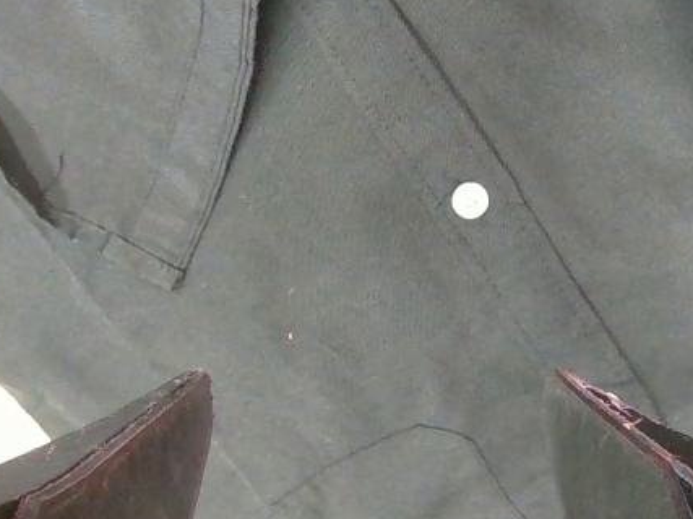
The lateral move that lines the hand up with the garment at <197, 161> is 6.3 cm to the left.
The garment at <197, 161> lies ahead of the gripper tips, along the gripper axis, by 10.1 cm.
